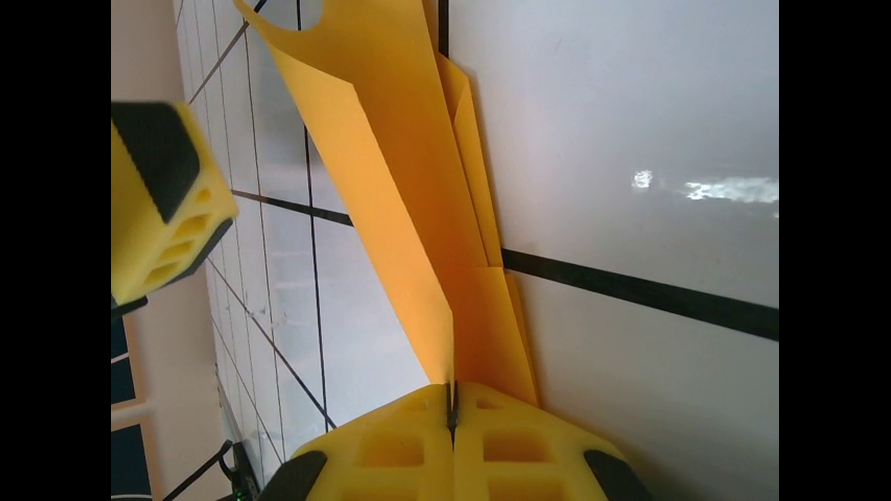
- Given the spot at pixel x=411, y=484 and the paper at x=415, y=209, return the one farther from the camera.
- the paper at x=415, y=209
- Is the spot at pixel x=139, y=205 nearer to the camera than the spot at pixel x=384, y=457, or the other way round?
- the spot at pixel x=384, y=457
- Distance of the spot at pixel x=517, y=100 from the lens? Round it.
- 0.08 metres
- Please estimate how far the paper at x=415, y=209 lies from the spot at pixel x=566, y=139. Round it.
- 0.03 metres
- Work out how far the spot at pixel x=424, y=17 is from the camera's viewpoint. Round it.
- 0.09 metres
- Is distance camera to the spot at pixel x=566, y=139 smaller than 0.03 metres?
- nope
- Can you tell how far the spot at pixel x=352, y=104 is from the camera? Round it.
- 0.08 metres
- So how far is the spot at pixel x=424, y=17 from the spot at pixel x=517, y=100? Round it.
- 0.03 metres
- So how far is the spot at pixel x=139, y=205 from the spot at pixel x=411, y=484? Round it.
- 0.09 metres
